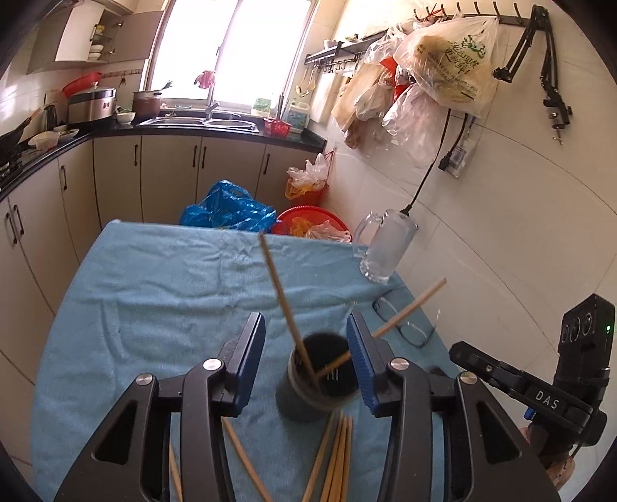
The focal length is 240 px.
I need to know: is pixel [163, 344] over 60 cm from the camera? No
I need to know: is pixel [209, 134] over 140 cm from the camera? No
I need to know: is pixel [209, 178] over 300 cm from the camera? No
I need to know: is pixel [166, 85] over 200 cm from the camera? No
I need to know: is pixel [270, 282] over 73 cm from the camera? No
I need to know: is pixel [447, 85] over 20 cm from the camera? Yes
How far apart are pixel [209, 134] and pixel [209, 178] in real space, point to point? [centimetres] 26.1 cm
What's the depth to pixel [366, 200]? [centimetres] 92.1 cm
